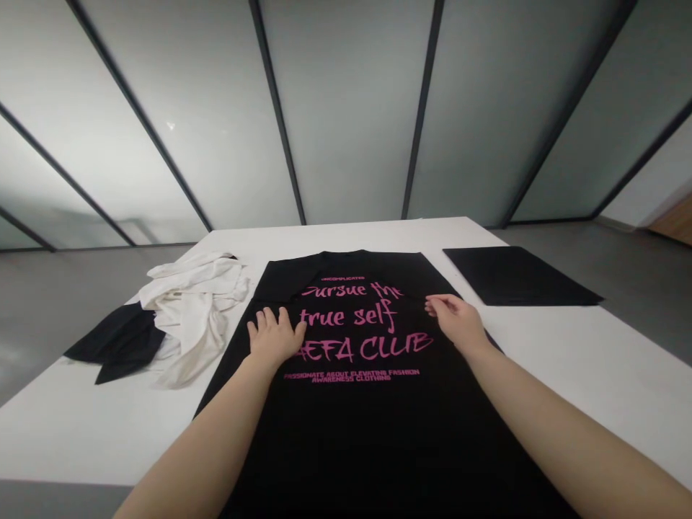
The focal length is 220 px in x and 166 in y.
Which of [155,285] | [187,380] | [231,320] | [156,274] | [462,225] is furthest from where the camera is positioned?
[462,225]

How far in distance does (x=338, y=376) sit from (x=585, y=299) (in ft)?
2.105

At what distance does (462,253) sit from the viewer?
79.6cm

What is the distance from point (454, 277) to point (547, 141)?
2269 millimetres

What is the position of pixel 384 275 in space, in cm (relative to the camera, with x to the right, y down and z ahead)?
(11.4, 6.2, 69.1)

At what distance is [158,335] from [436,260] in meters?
0.810

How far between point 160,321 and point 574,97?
286.4cm

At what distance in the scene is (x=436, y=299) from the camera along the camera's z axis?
494 mm

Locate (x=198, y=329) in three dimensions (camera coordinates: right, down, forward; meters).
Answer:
(-0.336, 0.211, 0.481)

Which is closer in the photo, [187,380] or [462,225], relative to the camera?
[187,380]

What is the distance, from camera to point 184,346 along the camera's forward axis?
1.475 feet

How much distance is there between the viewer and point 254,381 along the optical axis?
355mm

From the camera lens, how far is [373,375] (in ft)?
1.351

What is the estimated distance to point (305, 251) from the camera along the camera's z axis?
2.688ft

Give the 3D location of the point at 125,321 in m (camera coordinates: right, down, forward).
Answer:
(-0.572, 0.211, 0.532)

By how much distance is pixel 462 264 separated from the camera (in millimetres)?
731

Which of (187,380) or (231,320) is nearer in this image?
(187,380)

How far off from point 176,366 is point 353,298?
1.359ft

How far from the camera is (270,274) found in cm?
69.4

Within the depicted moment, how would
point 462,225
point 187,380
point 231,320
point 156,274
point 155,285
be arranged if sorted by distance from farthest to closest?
point 462,225
point 156,274
point 155,285
point 231,320
point 187,380

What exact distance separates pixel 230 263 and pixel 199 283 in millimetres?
134

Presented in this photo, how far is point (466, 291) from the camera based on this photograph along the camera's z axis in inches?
24.25
